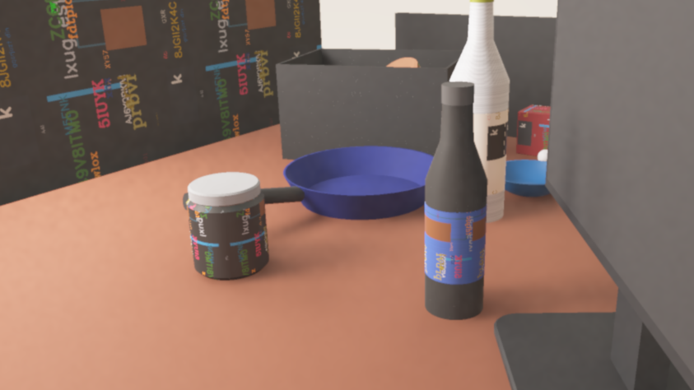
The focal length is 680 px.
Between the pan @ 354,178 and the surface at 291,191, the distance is 7.5 inches.
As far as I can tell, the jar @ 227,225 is 29.7 inches from the camera.
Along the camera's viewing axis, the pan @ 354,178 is 43.4 inches out.
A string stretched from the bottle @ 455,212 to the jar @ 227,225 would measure 10.2 inches.
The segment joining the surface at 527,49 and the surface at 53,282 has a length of 45.5 inches.
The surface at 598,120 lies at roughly 22.8 inches from the camera.
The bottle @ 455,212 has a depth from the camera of 25.3 inches.
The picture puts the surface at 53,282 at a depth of 31.3 inches.
